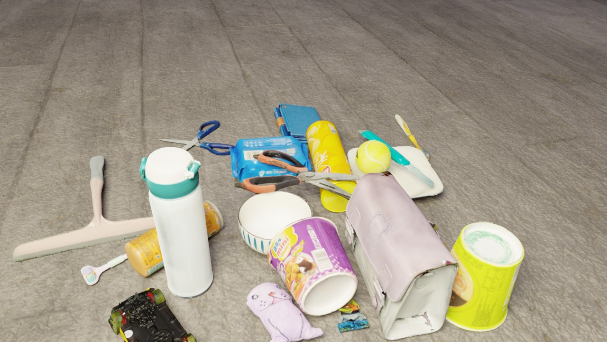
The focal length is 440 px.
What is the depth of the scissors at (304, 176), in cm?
74.4
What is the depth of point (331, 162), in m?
0.805
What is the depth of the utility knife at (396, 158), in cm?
85.8
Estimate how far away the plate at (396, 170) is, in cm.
84.6
